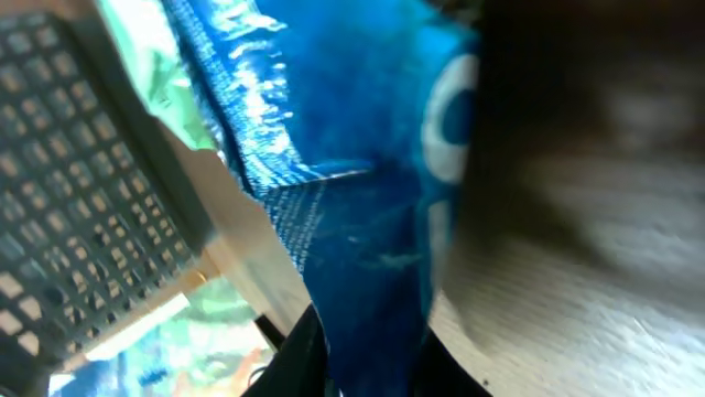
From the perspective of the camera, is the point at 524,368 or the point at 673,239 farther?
the point at 524,368

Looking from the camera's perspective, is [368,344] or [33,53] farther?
[33,53]

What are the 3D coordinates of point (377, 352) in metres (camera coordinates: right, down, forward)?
(0.006, 0.031, 0.071)

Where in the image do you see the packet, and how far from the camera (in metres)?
(353, 199), 0.074 metres

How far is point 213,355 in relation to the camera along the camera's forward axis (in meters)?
1.06

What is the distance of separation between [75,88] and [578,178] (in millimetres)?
467

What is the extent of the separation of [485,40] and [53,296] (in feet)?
1.67

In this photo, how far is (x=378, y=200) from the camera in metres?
0.07

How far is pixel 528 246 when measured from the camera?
81mm

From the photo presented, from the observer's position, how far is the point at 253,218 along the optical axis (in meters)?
0.29

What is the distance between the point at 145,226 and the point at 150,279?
0.07m

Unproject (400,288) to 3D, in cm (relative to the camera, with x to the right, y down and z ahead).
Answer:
(1.0, 1.9, 7.3)

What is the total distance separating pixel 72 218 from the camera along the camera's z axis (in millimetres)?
395

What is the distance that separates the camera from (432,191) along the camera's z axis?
74 millimetres

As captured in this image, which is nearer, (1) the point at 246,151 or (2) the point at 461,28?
(2) the point at 461,28

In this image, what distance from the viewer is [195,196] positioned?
0.49m

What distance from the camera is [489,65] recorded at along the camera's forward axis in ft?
0.22

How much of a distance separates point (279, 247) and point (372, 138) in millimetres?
212
